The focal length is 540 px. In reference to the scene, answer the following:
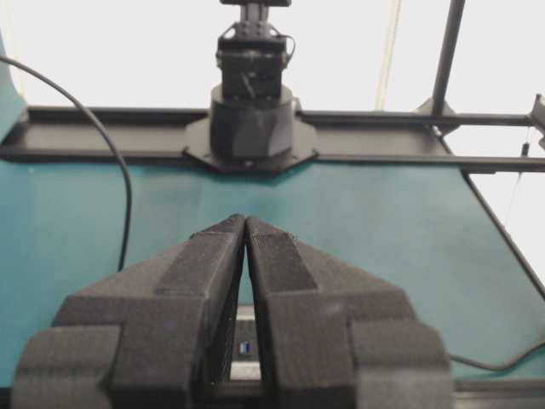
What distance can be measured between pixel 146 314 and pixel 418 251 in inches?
23.05

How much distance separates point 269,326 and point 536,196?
81.2cm

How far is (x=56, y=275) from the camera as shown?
0.570 meters

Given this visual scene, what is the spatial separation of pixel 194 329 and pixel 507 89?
47.25 inches

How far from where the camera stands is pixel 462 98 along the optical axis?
103.7 cm

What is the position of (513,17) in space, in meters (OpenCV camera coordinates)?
(0.507, -0.371, 1.089)

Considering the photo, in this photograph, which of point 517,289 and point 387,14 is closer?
point 517,289

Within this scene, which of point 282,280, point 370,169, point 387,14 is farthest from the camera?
point 387,14

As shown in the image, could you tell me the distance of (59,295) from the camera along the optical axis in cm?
54.2

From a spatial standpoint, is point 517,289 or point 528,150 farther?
point 528,150

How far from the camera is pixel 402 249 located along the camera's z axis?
62.1cm

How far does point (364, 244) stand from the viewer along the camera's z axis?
62.5cm

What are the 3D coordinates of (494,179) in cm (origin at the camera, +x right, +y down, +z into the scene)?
(34.3, -3.2, 79.9)

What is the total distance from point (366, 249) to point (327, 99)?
64.2cm

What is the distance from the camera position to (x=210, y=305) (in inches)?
2.84

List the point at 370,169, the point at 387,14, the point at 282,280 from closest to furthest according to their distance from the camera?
1. the point at 282,280
2. the point at 370,169
3. the point at 387,14

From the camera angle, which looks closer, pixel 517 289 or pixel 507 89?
pixel 517 289

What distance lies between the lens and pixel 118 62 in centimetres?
118.2

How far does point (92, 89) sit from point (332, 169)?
0.684 m

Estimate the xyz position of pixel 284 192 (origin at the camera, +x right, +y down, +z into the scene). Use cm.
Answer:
(3.0, -1.2, 72.4)

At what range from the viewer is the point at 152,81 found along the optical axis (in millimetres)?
1199

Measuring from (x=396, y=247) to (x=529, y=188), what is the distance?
0.300 m

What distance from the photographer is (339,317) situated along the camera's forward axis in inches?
2.50
